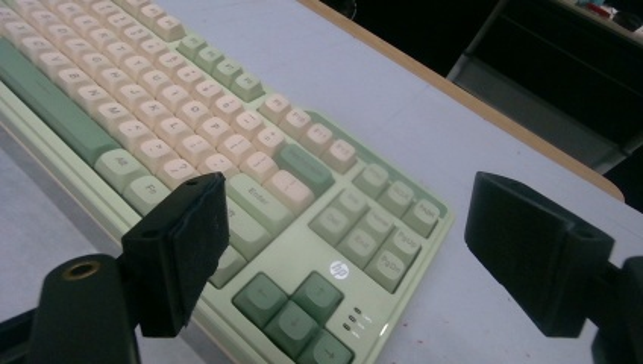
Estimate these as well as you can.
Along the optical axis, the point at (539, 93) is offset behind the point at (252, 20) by 104 centimetres.
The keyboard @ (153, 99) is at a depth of 21 centimetres.
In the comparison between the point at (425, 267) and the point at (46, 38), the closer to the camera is the point at (425, 267).
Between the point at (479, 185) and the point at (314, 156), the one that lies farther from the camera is the point at (314, 156).
